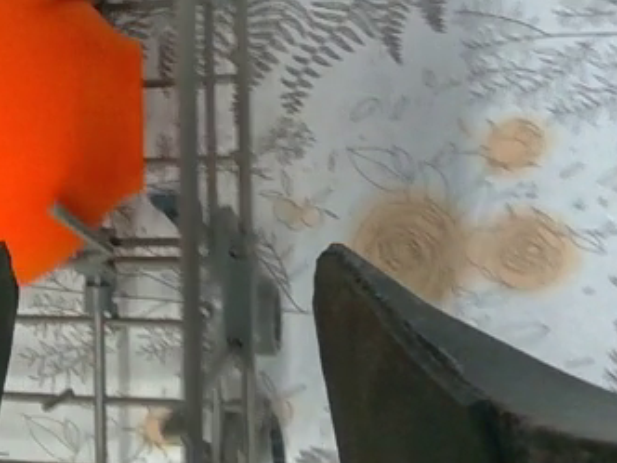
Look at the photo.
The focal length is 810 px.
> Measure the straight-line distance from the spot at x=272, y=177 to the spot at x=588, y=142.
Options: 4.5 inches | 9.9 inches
4.5 inches
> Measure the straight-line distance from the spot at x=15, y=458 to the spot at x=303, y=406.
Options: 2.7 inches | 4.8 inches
4.8 inches
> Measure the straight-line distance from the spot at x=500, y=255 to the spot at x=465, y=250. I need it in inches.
0.5 inches.
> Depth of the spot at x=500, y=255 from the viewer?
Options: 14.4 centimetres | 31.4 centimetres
31.4 centimetres
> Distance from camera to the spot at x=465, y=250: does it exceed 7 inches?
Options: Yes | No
Yes
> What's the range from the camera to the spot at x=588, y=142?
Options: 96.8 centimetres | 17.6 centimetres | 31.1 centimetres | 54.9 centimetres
31.1 centimetres
